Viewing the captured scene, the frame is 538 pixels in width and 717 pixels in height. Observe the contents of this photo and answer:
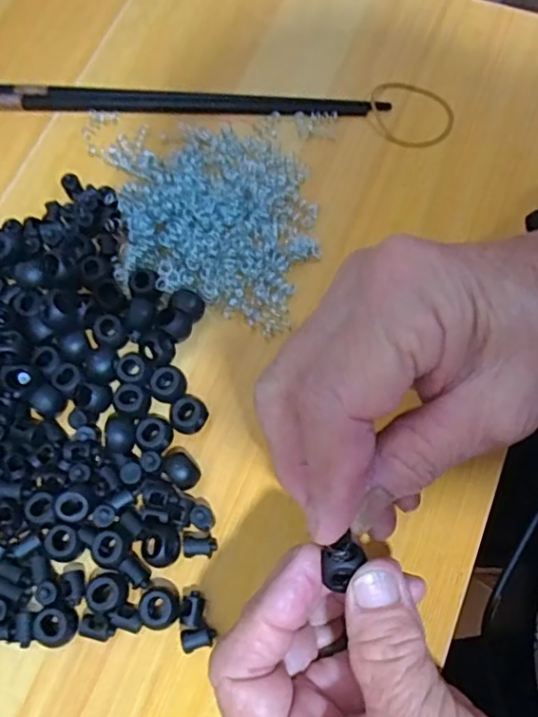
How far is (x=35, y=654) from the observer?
0.817ft

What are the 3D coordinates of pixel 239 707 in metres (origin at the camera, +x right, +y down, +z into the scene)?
(-0.010, 0.112, 0.182)

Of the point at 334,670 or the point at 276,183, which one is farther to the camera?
the point at 276,183

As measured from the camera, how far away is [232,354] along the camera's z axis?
1.005 ft

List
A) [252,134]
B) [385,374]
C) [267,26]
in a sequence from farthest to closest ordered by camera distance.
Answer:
[267,26] → [252,134] → [385,374]

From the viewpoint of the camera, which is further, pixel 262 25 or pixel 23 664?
pixel 262 25

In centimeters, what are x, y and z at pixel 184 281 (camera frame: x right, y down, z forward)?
(-4.2, -3.7, 30.9)

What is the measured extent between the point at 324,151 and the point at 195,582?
244 mm

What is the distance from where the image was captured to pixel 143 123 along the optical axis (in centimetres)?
36.4

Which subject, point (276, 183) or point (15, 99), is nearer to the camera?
point (276, 183)

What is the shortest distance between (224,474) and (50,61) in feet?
0.907

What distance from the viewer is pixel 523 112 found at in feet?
1.180

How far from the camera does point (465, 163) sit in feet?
1.136

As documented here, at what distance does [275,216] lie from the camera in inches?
12.85

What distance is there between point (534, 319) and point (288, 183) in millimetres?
198

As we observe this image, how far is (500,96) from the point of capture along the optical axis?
365 millimetres

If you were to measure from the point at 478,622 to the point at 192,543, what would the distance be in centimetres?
24.8

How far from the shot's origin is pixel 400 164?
348mm

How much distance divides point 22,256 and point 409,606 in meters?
0.257

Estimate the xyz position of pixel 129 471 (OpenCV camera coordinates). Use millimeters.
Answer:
(-63, 52, 268)

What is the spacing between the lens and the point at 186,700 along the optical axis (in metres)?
0.238

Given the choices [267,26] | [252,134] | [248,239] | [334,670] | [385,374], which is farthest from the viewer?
[267,26]

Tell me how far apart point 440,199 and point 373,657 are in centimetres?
25.0
